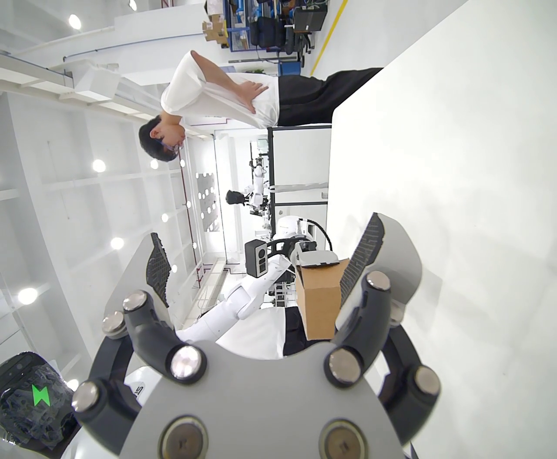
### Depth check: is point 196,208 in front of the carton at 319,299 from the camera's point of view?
no

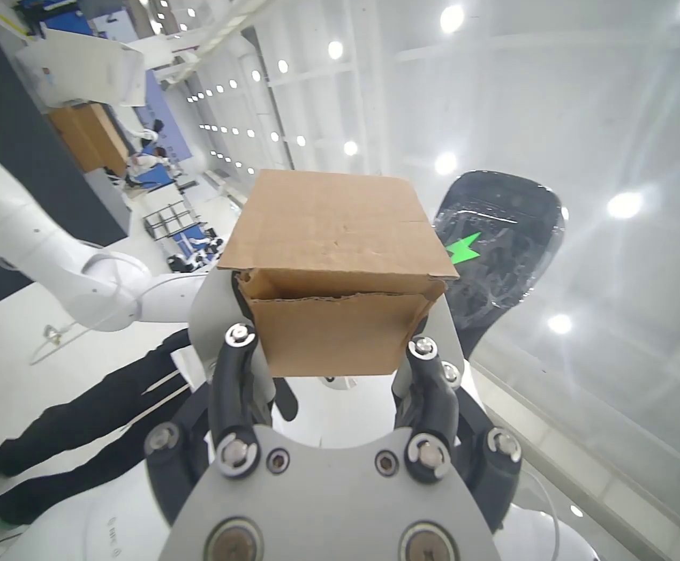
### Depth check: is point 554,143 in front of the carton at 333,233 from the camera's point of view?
no

